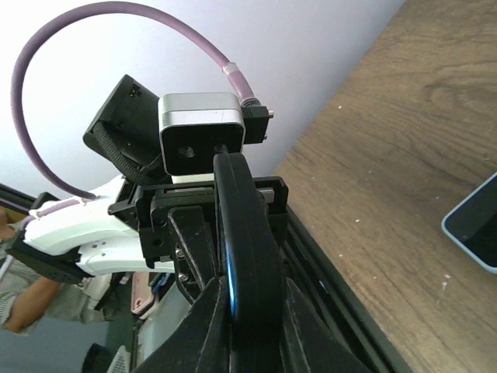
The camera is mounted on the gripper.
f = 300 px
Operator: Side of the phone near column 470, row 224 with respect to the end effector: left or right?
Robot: right
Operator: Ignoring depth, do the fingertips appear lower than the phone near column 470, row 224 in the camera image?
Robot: yes
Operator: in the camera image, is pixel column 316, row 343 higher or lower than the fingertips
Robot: lower
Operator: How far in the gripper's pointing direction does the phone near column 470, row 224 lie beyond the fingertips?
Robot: approx. 0.189 m
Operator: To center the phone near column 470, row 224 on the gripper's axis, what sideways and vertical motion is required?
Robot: right 0.221 m and down 0.092 m
